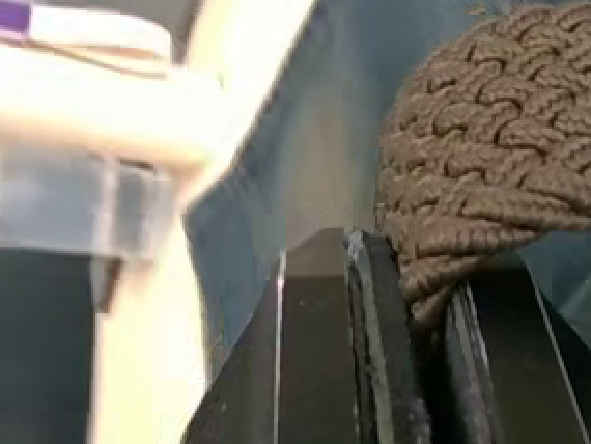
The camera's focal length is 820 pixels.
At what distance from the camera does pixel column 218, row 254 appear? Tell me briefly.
Roughly 0.52 m from the viewpoint.
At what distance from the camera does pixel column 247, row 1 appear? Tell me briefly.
Roughly 0.58 m from the viewpoint.
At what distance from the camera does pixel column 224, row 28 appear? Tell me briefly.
Roughly 0.62 m from the viewpoint.
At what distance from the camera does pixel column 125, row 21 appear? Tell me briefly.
Roughly 0.56 m from the viewpoint.
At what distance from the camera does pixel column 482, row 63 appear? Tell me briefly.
Roughly 0.08 m from the viewpoint.
